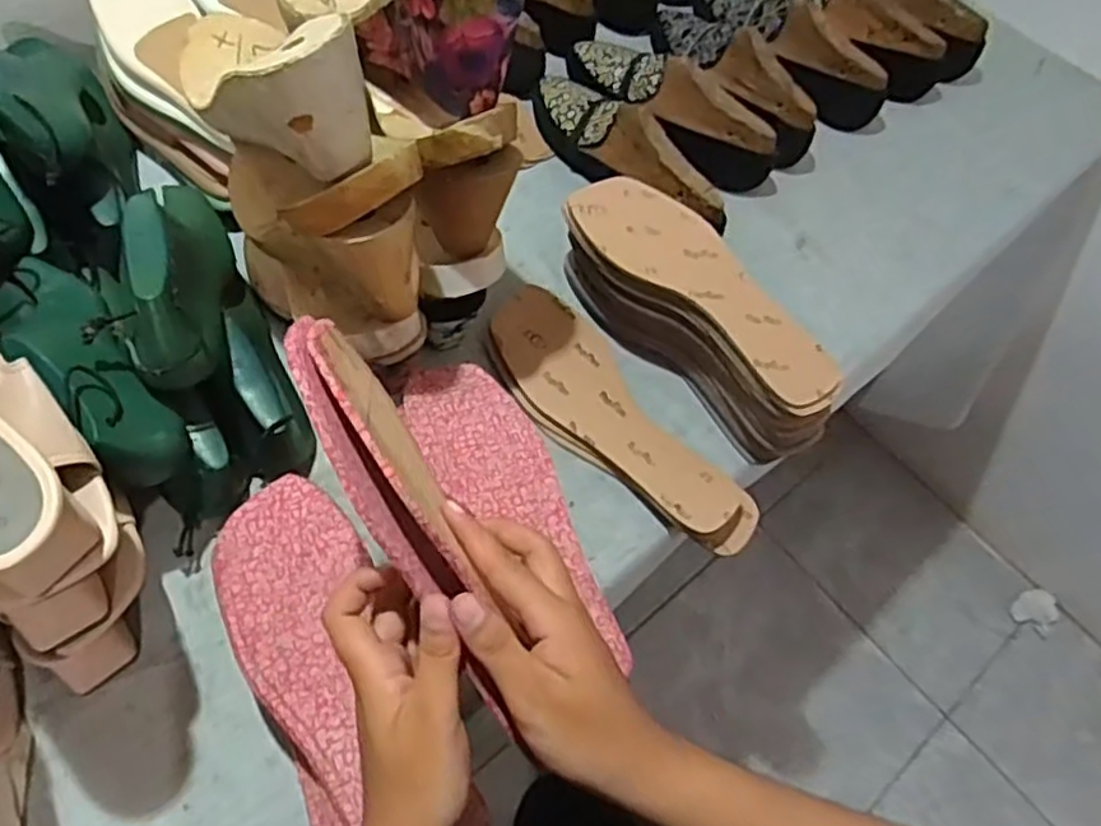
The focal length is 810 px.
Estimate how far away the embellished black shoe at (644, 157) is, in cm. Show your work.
Opposite edges: (533, 114), (718, 190)
Real size across the line of sight: about 19.1 cm
Apparent size = sqrt((718 - 533)^2 + (190 - 114)^2) = 200 px
Distance = focal length * real size / apparent size = 810 * 19.1 / 200 = 77.4 cm
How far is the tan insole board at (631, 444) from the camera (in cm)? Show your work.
Opposite edges: (500, 301), (730, 555)
Real size across the line of sight: about 27.8 cm
Apparent size = sqrt((730 - 500)^2 + (555 - 301)^2) = 343 px
Distance = focal length * real size / apparent size = 810 * 27.8 / 343 = 65.7 cm
